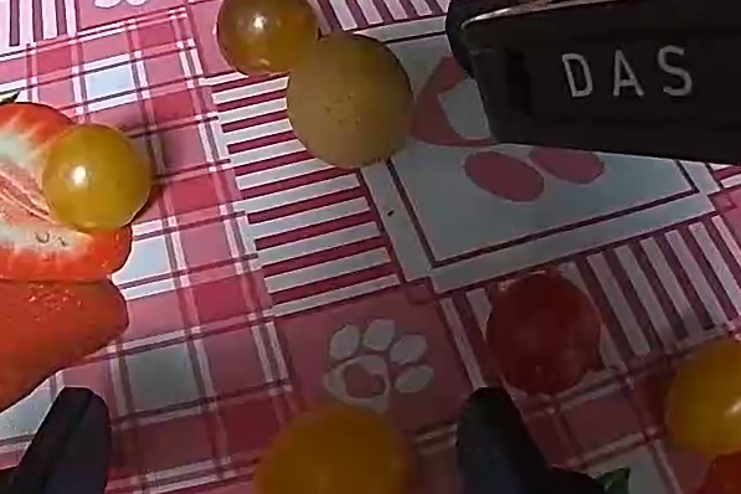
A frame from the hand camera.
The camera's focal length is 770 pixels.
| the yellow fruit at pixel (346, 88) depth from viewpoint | 14 cm |
